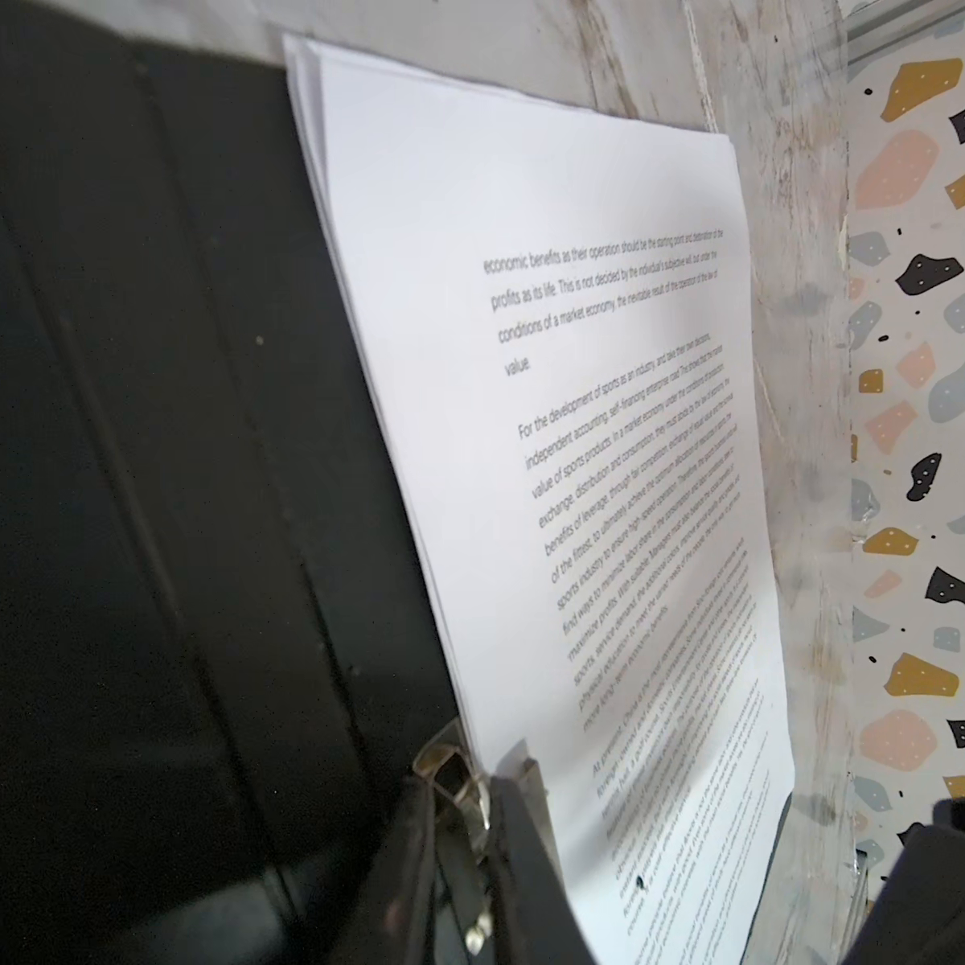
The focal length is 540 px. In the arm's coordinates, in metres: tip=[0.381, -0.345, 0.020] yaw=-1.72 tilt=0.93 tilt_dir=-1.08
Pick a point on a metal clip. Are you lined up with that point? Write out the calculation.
Metal clip: pixel (451, 773)
Where the gripper would land if it went straight down: (447, 815)
Offset right in the picture ~ 0.003 m
Offset up in the picture ~ 0.005 m
Picture right, in the arm's axes = (cos(yaw), sin(yaw)) = (cos(-1.72), sin(-1.72)) = (-0.149, -0.989)
Picture up, in the arm's axes = (-sin(yaw), cos(yaw)) = (0.989, -0.149)
Move = offset right * picture right + offset up * picture up = 0.003 * (-0.149, -0.989) + 0.005 * (0.989, -0.149) = (0.004, -0.004) m
Goal = tip + move = (0.381, -0.345) + (0.004, -0.004) = (0.385, -0.349) m
Distance to move = sqrt(0.004**2 + (-0.004)**2) = 0.006 m
Lined up (within 0.02 m)? 0.006 < 0.02, so yes
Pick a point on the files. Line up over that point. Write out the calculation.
Files: pixel (576, 467)
Where the gripper would land if it went straight down: (447, 815)
Offset right in the picture ~ 0.046 m
Offset up in the picture ~ 0.060 m
Picture right, in the arm's axes = (cos(yaw), sin(yaw)) = (cos(-1.72), sin(-1.72)) = (-0.149, -0.989)
Picture up, in the arm's axes = (-sin(yaw), cos(yaw)) = (0.989, -0.149)
Move = offset right * picture right + offset up * picture up = 0.046 * (-0.149, -0.989) + 0.060 * (0.989, -0.149) = (0.052, -0.054) m
Goal = tip + move = (0.381, -0.345) + (0.052, -0.054) = (0.433, -0.399) m
Distance to move = sqrt(0.052**2 + (-0.054)**2) = 0.075 m
Lined up to begin with (within 0.02 m)? 0.075 >= 0.02, so no
